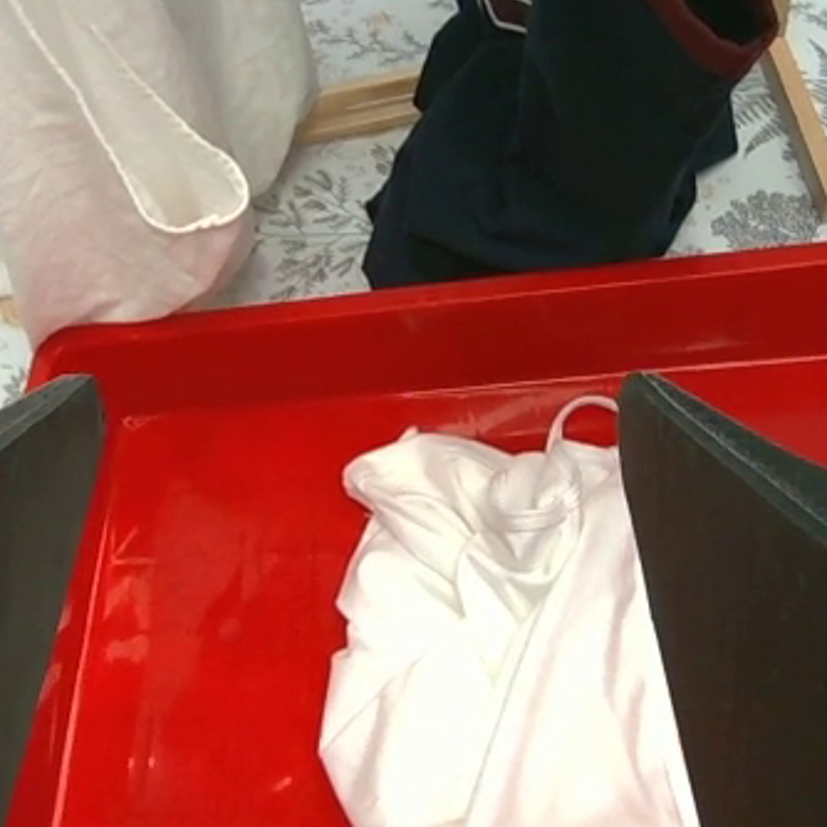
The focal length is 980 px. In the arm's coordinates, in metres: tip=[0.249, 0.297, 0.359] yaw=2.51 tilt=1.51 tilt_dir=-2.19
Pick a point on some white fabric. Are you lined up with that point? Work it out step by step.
White fabric: at (498, 721)
Going straight down, the gripper lands at: (555, 753)
Gap right in the image ≈ -0.020 m
Gap up in the image ≈ 0.010 m
Image right, in the arm's axes = (cos(yaw), sin(yaw)) = (cos(2.51), sin(2.51)) = (-0.807, 0.590)
Image up, in the arm's axes = (-sin(yaw), cos(yaw)) = (-0.590, -0.807)
Move = gap right × image right + gap up × image up = -0.020 × (-0.807, 0.590) + 0.010 × (-0.590, -0.807) = (0.010, -0.020) m
Goal = tip + move = (0.249, 0.297) + (0.010, -0.020) = (0.259, 0.277) m
Distance to move = √(0.010² + (-0.020)²) = 0.022 m
Lined up (within 0.02 m)? 0.022 ≥ 0.02, so no
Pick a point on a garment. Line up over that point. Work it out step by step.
Garment: at (615, 16)
Going straight down, the gripper lands at: (555, 753)
Gap right in the image ≈ 0.063 m
Gap up in the image ≈ 0.201 m
Image right, in the arm's axes = (cos(yaw), sin(yaw)) = (cos(2.51), sin(2.51)) = (-0.807, 0.590)
Image up, in the arm's axes = (-sin(yaw), cos(yaw)) = (-0.590, -0.807)
Move = gap right × image right + gap up × image up = 0.063 × (-0.807, 0.590) + 0.201 × (-0.590, -0.807) = (-0.169, -0.125) m
Goal = tip + move = (0.249, 0.297) + (-0.169, -0.125) = (0.080, 0.172) m
Distance to move = √((-0.169)² + (-0.125)²) = 0.210 m
Already lined up (within 0.02 m)? 0.210 ≥ 0.02, so no
